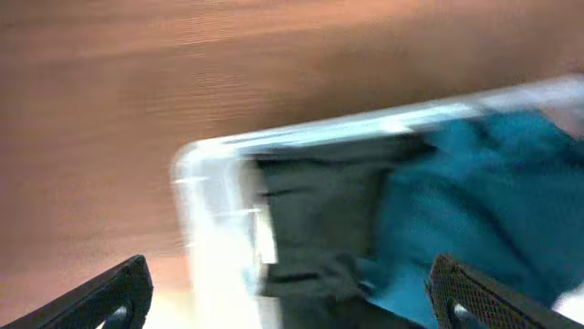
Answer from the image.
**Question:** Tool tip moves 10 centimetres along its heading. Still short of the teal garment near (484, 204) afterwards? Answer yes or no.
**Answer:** Yes.

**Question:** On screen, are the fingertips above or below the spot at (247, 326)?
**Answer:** Above.

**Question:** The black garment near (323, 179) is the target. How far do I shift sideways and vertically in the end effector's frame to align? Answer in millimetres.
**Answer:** Right: 35 millimetres and down: 91 millimetres.

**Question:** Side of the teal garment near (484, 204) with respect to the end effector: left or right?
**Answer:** Right.

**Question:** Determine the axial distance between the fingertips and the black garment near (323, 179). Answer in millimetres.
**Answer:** 226 millimetres.

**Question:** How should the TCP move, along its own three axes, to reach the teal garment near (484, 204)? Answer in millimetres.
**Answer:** Right: 183 millimetres, down: 84 millimetres and forward: 165 millimetres.

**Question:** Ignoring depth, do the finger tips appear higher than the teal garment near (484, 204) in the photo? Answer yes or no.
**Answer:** No.

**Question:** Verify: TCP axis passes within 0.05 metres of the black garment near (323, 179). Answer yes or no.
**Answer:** No.

